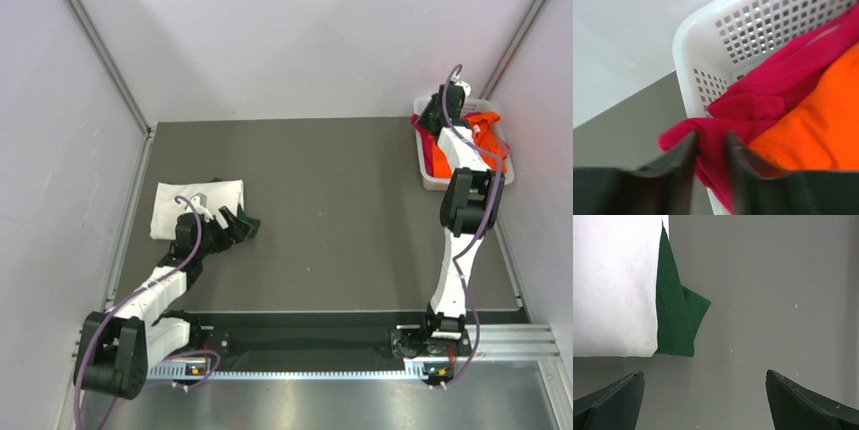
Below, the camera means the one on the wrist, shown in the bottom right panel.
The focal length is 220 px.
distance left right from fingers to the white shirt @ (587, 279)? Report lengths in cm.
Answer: Left by 7.3 centimetres
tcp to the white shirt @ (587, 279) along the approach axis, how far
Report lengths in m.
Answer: 0.037 metres
